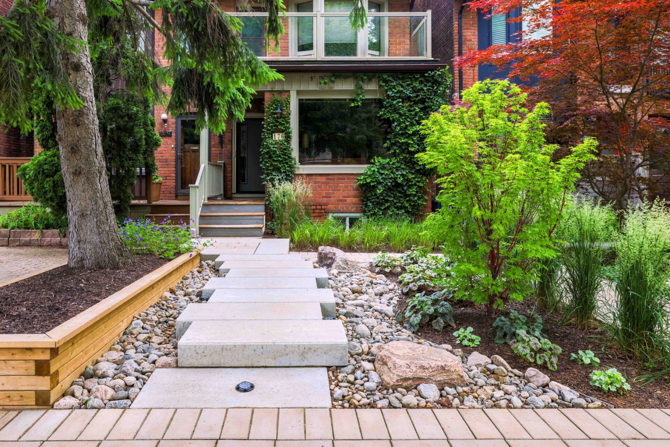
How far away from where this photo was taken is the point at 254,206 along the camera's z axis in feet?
30.9

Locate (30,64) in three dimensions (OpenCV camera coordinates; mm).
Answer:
(-2207, -1156, 3166)

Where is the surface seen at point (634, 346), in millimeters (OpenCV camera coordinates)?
(1934, 794, 2816)

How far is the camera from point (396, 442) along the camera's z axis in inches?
79.1

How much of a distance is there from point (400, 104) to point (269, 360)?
25.7 ft

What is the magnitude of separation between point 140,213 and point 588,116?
347 inches

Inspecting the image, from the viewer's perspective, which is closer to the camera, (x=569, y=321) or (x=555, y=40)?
(x=569, y=321)

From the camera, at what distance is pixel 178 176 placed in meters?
11.0

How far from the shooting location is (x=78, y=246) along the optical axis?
4.29 meters

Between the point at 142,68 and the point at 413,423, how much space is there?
19.4ft

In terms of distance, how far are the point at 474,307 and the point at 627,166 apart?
184 inches

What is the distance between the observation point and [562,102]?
290 inches

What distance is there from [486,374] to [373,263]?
10.1 feet

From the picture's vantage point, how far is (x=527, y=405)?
241 centimetres

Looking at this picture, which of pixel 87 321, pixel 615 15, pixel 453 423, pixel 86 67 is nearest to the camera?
pixel 453 423

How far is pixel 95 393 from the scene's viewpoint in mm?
2402

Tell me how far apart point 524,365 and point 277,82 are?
27.1 ft

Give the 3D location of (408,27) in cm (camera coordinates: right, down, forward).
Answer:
(164, -438, 975)

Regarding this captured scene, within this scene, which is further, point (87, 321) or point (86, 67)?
point (86, 67)

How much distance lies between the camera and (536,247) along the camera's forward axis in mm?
3002

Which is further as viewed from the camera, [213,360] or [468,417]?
[213,360]

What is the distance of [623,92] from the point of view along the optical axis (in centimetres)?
742

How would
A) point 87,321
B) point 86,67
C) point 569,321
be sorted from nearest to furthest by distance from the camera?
point 87,321
point 569,321
point 86,67
